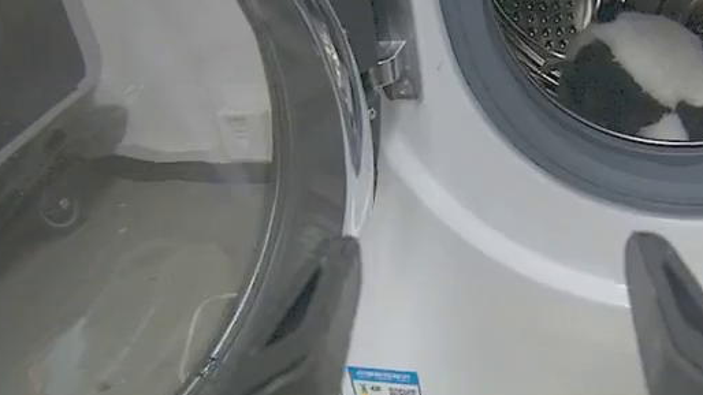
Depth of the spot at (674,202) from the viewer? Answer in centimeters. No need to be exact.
45 centimeters or so.

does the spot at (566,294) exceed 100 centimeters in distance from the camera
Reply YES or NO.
NO

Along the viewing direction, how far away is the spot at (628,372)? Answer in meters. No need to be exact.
About 0.52 meters.

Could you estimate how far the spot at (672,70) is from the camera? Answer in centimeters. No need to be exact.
I'd estimate 60 centimeters.

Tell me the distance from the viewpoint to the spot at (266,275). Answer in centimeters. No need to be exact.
It's about 38 centimeters away.

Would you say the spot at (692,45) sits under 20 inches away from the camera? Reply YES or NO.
NO

